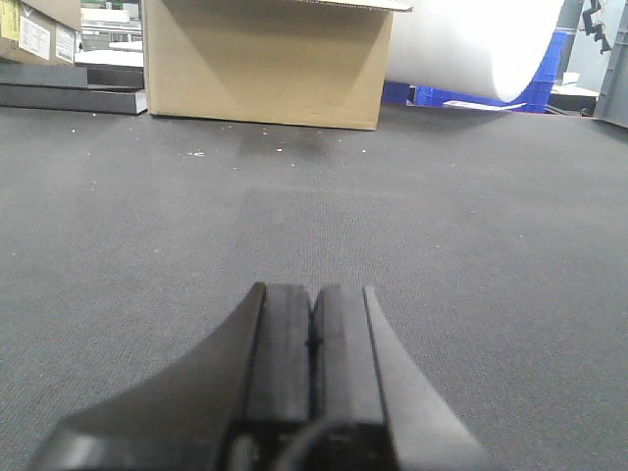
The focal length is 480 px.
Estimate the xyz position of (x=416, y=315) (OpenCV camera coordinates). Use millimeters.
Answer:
(88, 78, 374)

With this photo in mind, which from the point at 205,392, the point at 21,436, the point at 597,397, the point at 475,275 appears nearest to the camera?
the point at 205,392

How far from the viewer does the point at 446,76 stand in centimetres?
109.2

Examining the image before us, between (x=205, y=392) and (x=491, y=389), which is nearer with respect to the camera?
(x=205, y=392)

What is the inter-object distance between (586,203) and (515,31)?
54.0 cm

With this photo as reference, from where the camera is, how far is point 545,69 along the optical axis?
4.945ft

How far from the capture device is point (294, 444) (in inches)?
2.84

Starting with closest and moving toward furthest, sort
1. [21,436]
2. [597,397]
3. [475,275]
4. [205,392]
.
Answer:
[205,392], [21,436], [597,397], [475,275]

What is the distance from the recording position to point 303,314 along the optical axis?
0.332ft

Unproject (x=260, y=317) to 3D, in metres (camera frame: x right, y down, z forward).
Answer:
(-0.008, 0.021, 0.099)

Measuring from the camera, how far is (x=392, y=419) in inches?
2.72

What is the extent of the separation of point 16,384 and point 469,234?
429 millimetres

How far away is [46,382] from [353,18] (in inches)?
30.97

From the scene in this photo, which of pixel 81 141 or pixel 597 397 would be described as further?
pixel 81 141

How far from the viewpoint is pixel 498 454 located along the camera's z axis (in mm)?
247

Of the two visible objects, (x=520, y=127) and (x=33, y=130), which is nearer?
(x=33, y=130)

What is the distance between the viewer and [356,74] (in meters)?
0.92

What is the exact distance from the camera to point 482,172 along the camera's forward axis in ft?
2.44

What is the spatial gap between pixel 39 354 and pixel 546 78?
160.9 cm

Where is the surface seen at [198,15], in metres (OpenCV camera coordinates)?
(-0.179, -0.344, 0.847)

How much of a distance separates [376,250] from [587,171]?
514 millimetres

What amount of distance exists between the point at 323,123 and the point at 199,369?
889mm

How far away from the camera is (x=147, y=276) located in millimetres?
396
